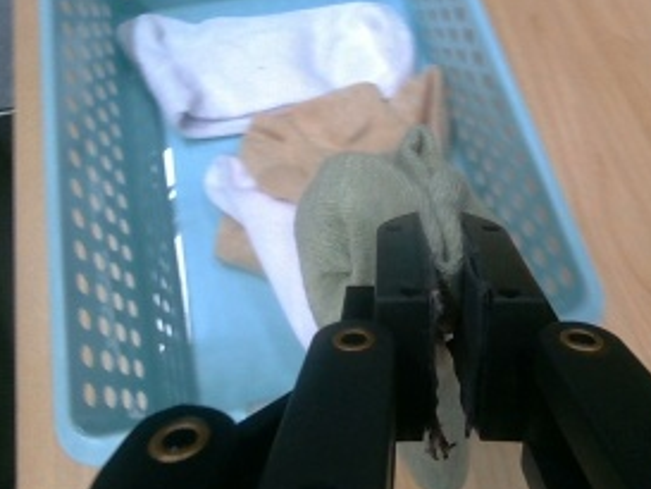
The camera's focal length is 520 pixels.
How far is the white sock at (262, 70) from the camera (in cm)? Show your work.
Real size ≈ 16.5 cm
Edges: (144, 78), (413, 62)
Size in the image = √((413 - 144)² + (78 - 62)²) = 269 px
Distance = focal length × real size / size in the image = 520 × 16.5 / 269 = 31.9 cm
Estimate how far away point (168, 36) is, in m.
0.326
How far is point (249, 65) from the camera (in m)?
0.322
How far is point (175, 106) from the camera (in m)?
0.298
